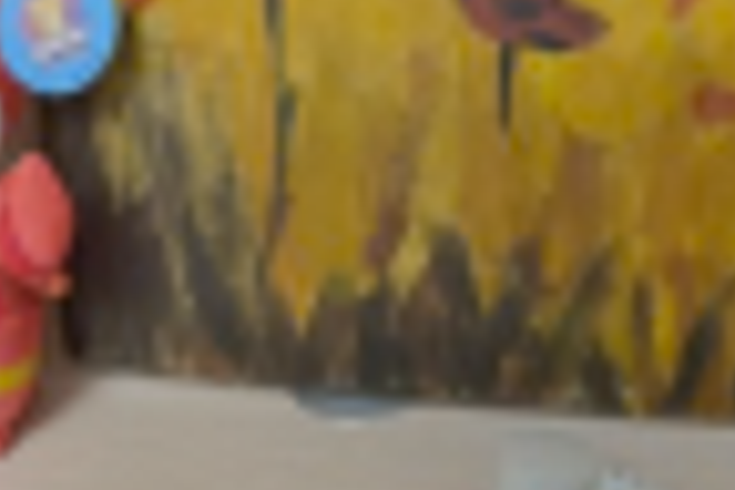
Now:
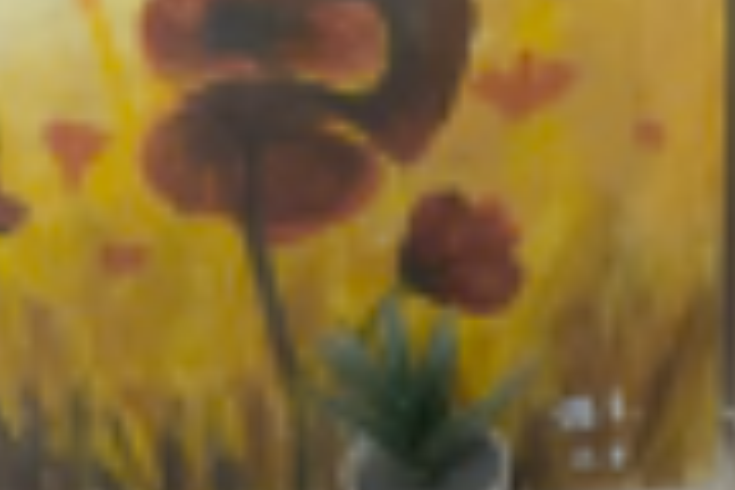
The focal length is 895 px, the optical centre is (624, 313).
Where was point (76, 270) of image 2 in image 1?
[653, 108]
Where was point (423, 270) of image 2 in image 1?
out of view
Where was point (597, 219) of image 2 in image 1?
out of view
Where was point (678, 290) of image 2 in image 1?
out of view
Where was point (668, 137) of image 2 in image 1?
out of view
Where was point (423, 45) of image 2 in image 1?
out of view
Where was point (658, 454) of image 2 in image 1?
out of view
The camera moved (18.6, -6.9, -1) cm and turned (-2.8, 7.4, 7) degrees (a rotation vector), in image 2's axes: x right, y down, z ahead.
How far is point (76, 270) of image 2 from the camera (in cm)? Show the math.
Match in image 1: (653, 108)
Lens distortion: too large to triangulate
Estimated depth ≈ 31.9 cm
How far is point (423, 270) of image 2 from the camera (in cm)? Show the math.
Match in image 1: out of view, so can't triangulate
Estimated depth ≈ 33.9 cm
